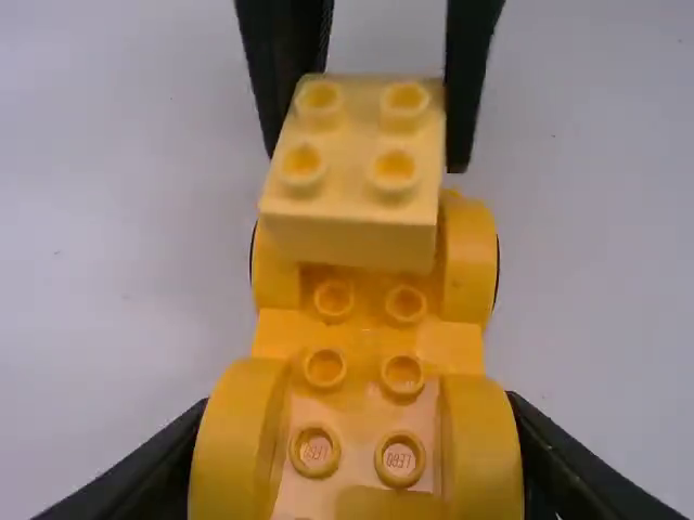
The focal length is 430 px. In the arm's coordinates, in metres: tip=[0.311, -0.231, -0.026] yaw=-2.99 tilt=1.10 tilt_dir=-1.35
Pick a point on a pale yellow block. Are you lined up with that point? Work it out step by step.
Pale yellow block: pixel (358, 179)
Spot straight below the gripper: (358, 417)
Error right in the picture ≈ 0.006 m
Error up in the picture ≈ 0.030 m
Picture right, in the arm's axes = (cos(yaw), sin(yaw)) = (cos(-2.99), sin(-2.99)) = (-0.989, -0.151)
Picture up, in the arm's axes = (-sin(yaw), cos(yaw)) = (0.151, -0.989)
Move = error right * picture right + error up * picture up = 0.006 * (-0.989, -0.151) + 0.030 * (0.151, -0.989) = (-0.001, -0.031) m
Target = tip + move = (0.311, -0.231) + (-0.001, -0.031) = (0.310, -0.262) m
Length of the move = sqrt((-0.001)^2 + (-0.031)^2) = 0.031 m
Lined up (within 0.02 m)? 0.031 >= 0.02, so no
